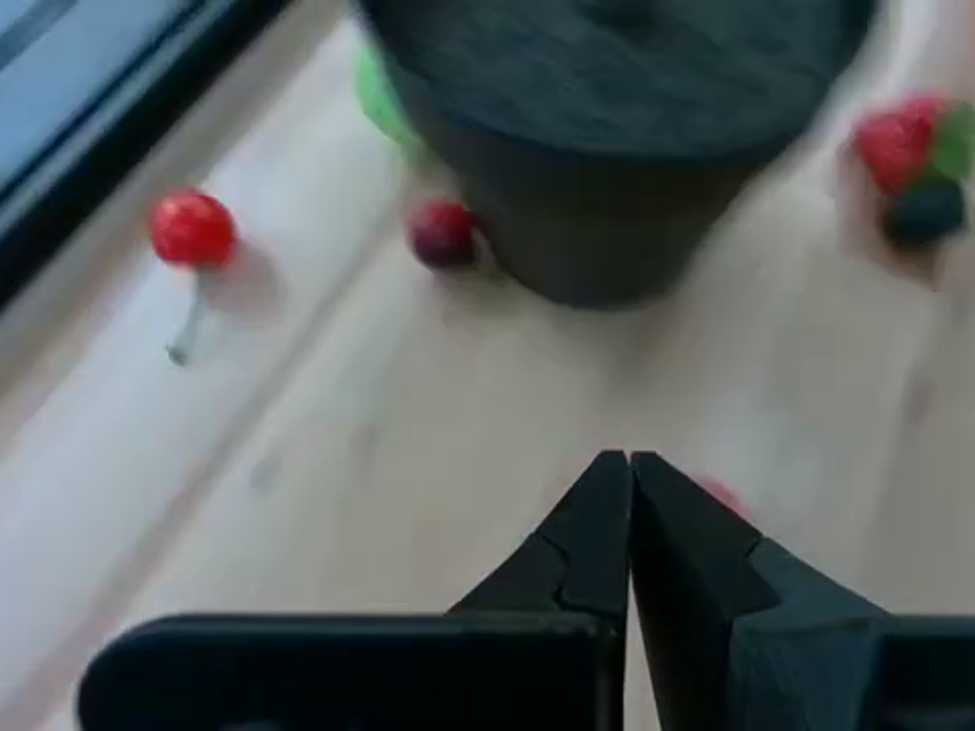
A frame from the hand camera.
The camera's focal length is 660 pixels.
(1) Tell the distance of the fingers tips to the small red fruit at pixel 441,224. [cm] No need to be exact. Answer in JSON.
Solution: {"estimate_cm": 13}
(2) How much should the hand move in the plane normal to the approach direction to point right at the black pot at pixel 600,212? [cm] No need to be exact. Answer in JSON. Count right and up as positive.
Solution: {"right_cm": -1, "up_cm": 4}
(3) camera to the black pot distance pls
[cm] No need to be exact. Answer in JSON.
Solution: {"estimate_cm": 14}
